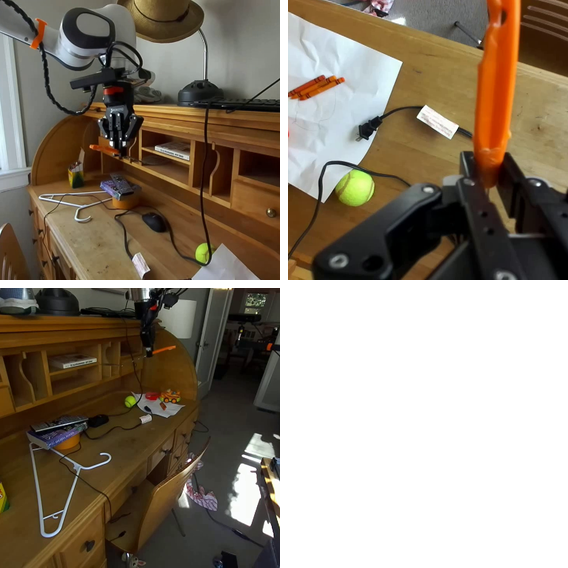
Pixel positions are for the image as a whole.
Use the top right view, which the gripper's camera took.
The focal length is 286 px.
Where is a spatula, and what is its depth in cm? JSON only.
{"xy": [497, 85], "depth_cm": 13.4}
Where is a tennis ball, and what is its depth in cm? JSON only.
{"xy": [355, 187], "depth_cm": 46.2}
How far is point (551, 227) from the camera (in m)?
0.092
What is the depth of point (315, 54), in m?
0.482
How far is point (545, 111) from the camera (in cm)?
46.0
